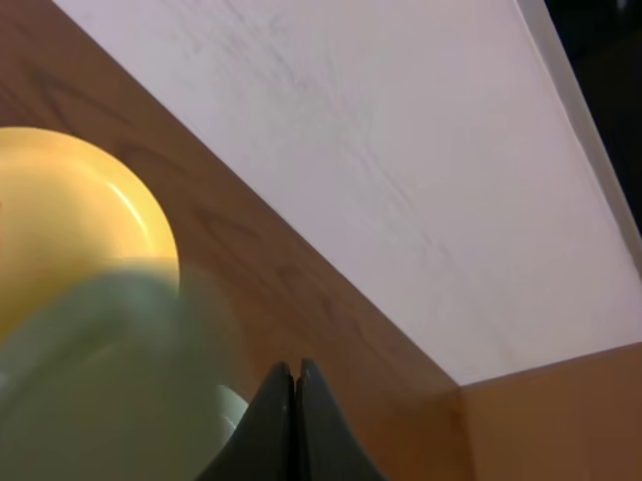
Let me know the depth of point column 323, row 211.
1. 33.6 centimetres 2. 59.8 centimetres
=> 2
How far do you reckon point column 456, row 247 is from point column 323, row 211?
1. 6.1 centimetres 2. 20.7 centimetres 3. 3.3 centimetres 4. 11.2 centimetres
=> 2
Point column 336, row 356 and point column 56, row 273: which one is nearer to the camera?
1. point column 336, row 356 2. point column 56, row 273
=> 2
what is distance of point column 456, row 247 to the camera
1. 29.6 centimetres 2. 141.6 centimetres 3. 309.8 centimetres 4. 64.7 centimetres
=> 4
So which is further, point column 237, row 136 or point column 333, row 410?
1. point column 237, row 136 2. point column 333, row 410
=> 1
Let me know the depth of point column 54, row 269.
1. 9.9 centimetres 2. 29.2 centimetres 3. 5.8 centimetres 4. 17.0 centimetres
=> 2
